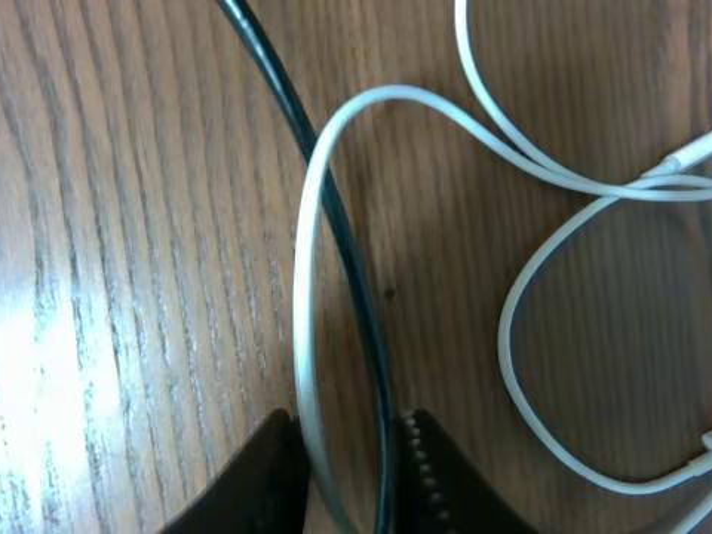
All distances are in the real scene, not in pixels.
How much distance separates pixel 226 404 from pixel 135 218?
5.0cm

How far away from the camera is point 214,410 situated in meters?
0.117

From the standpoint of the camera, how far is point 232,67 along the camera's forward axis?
117 millimetres

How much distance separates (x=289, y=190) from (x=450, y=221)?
43 mm

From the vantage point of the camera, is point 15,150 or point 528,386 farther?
point 528,386

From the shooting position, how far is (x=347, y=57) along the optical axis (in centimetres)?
12.3

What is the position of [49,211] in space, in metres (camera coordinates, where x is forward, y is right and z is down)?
(0.109, -0.070, -0.013)

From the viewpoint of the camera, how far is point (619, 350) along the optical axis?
14.2 centimetres

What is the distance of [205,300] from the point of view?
0.383ft

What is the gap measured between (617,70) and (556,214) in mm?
47

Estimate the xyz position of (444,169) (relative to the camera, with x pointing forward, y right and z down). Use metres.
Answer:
(0.129, 0.024, -0.026)

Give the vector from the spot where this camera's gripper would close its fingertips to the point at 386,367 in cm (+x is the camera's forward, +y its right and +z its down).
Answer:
(2.8, 0.9, -0.8)

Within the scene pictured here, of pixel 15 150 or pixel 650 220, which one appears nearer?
pixel 15 150

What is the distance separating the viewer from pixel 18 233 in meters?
0.108

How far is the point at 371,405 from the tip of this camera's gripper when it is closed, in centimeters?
2.9

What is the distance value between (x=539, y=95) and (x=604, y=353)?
3.01 inches

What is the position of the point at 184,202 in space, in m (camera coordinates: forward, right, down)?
(0.115, -0.041, -0.015)

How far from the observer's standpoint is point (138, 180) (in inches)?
4.44

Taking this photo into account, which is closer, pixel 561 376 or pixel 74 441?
pixel 74 441

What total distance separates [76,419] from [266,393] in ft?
0.144

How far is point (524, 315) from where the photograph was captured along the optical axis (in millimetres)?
135

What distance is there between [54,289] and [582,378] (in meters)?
0.141

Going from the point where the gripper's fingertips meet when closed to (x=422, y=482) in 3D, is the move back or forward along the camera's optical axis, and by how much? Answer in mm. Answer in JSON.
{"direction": "back", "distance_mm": 18}

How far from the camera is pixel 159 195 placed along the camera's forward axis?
114 mm

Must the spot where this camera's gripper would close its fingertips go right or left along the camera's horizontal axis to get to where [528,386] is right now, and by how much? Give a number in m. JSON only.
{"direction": "right", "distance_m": 0.050}
